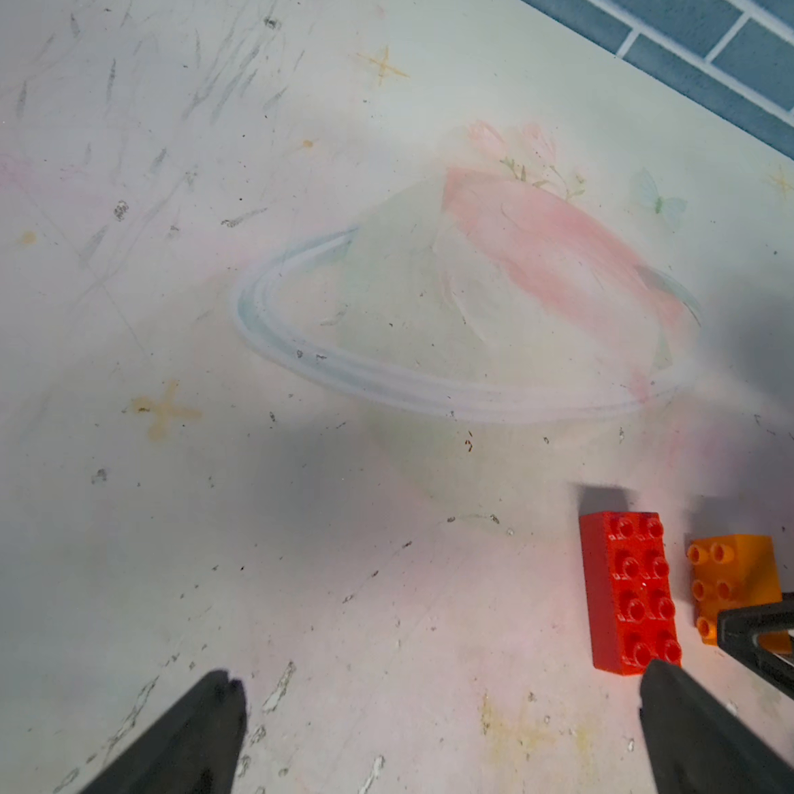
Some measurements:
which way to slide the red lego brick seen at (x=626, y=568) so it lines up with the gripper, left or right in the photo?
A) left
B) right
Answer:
A) left
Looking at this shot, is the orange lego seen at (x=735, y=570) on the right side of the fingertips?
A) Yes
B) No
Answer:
A) Yes
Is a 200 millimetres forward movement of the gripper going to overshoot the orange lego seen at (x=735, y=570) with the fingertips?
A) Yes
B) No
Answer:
A) Yes
